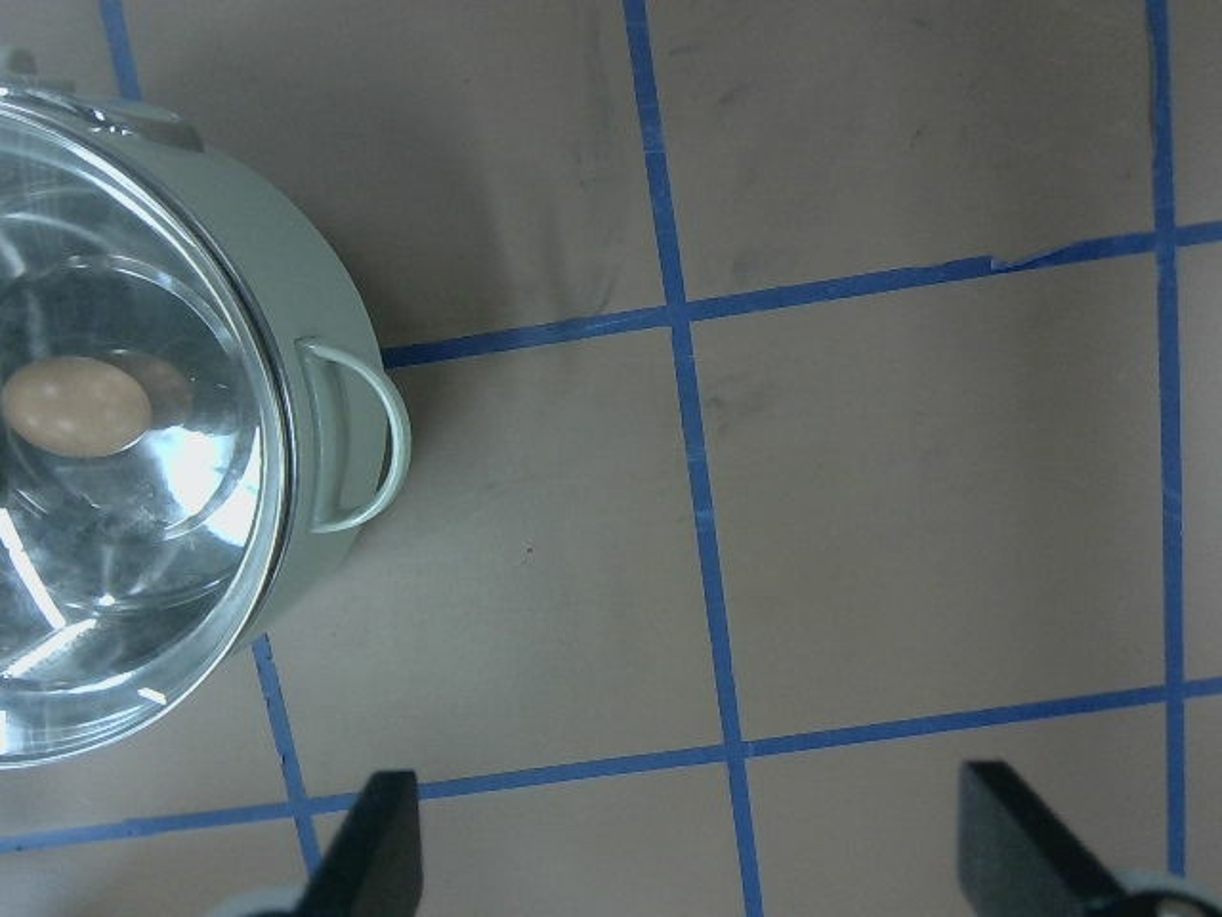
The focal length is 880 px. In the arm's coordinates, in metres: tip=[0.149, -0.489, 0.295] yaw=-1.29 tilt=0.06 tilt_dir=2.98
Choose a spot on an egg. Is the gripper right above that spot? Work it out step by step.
Egg: at (73, 405)
Going straight down, the gripper lands at: (655, 487)
Offset right in the image ≈ -0.246 m
Offset up in the image ≈ 0.051 m
Image right, in the arm's axes = (cos(yaw), sin(yaw)) = (cos(-1.29), sin(-1.29)) = (0.277, -0.961)
Image up, in the arm's axes = (-sin(yaw), cos(yaw)) = (0.961, 0.277)
Move = offset right × image right + offset up × image up = -0.246 × (0.277, -0.961) + 0.051 × (0.961, 0.277) = (-0.019, 0.251) m
Target = tip + move = (0.149, -0.489) + (-0.019, 0.251) = (0.130, -0.238) m
Length of the move = √((-0.019)² + 0.251²) = 0.252 m
Lined up (within 0.02 m)? 0.252 ≥ 0.02, so no
